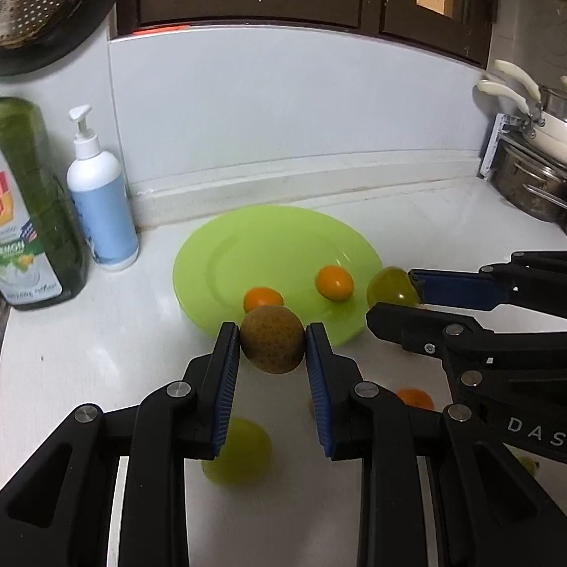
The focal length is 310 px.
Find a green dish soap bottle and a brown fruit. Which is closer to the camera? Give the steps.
Green dish soap bottle: pixel (11, 204), depth: about 20.0 cm
Brown fruit: pixel (271, 334), depth: about 11.0 cm
Comparison: 11.0 < 20.0
Answer: brown fruit
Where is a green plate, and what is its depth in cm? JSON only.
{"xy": [276, 247], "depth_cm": 36.7}
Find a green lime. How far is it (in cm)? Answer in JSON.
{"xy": [245, 456], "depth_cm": 15.5}
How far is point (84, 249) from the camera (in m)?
0.333
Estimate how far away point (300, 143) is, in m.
0.427
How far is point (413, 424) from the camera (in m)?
0.067
